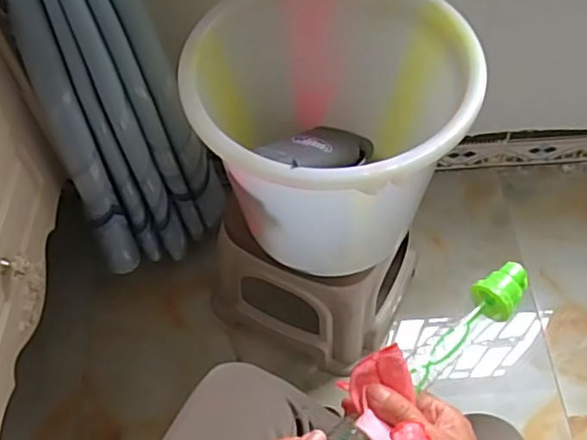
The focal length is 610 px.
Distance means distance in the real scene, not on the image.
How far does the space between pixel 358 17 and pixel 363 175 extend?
0.269m

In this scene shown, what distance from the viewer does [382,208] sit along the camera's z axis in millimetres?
766

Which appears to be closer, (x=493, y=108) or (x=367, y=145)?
(x=367, y=145)

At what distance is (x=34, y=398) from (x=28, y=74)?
56.6 cm

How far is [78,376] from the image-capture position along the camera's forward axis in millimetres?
1048

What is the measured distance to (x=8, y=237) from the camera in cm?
76.0

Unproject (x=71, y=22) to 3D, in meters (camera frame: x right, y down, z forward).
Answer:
(-0.235, -0.209, 0.668)

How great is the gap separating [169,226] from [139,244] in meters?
0.068

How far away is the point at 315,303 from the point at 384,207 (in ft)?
0.666

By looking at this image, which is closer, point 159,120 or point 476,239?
point 159,120

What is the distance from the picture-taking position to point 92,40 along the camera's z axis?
69.7 cm

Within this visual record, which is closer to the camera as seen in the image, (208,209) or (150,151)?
(150,151)

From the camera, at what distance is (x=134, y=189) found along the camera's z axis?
35.84 inches

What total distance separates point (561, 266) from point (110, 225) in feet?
2.532

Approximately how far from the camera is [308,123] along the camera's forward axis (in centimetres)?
90.9

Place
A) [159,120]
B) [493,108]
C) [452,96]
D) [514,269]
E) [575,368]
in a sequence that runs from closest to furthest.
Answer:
1. [514,269]
2. [452,96]
3. [159,120]
4. [575,368]
5. [493,108]

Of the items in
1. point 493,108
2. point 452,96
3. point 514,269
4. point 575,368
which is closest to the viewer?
point 514,269

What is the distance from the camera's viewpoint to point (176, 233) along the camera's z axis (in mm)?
1035

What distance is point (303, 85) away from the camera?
866 mm

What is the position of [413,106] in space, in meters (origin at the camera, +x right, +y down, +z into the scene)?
(0.155, -0.147, 0.803)

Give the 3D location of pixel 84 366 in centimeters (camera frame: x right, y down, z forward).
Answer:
(-36.0, 25.2, 105.2)

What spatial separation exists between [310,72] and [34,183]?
1.309 feet

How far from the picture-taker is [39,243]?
2.754 feet
